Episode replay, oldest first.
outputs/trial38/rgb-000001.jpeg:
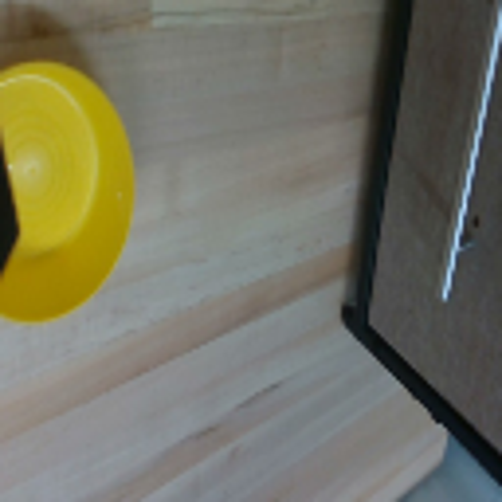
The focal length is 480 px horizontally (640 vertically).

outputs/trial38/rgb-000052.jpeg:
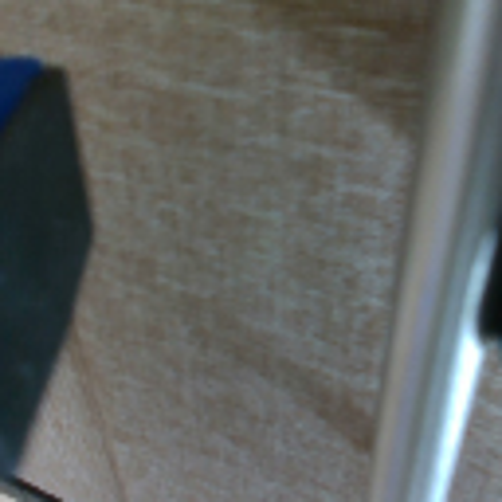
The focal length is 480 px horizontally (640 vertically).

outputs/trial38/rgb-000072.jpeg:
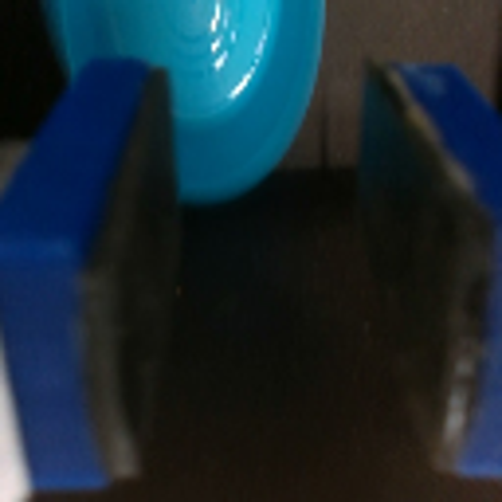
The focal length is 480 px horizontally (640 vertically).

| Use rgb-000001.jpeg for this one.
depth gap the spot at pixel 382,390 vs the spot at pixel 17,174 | 36.8 cm |
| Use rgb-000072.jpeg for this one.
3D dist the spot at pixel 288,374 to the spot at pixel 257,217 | 13.6 cm |
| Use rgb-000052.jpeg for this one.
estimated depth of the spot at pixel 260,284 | 39.6 cm |
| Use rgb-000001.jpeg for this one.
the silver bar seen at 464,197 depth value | 41.5 cm |
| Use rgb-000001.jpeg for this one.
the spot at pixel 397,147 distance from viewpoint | 50.3 cm |
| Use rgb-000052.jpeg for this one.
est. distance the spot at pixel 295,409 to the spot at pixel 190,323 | 11.6 cm |
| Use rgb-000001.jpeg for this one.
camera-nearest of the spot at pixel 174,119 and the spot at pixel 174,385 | the spot at pixel 174,119 |
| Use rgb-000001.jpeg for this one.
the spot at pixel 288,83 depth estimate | 45.3 cm |
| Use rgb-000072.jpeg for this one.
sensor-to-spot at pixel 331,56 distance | 50.8 cm |
